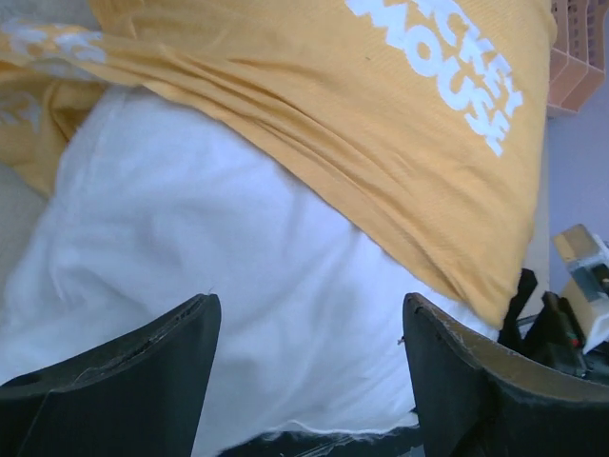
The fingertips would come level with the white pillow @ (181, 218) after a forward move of 1.8 in.
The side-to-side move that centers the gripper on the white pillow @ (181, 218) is 2.3 in left.
